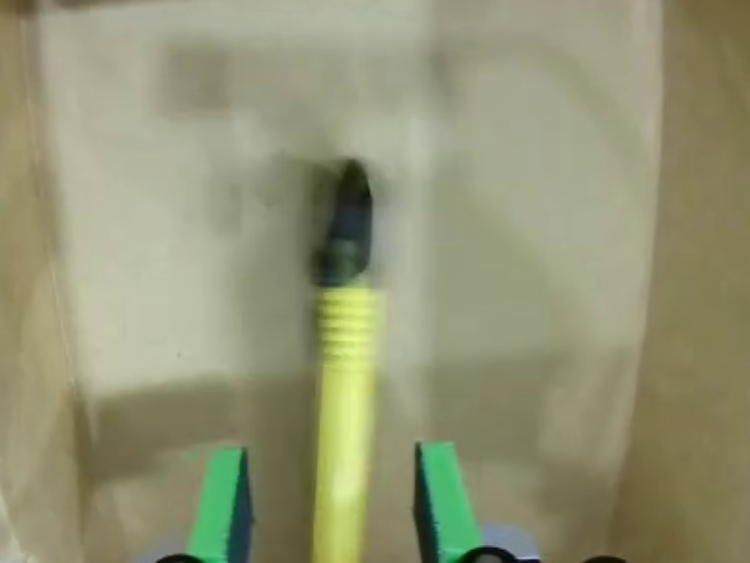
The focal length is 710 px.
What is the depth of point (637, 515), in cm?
22.4
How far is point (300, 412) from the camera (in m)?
0.213
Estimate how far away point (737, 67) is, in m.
0.153
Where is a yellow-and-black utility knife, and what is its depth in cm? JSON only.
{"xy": [343, 392], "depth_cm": 18.5}
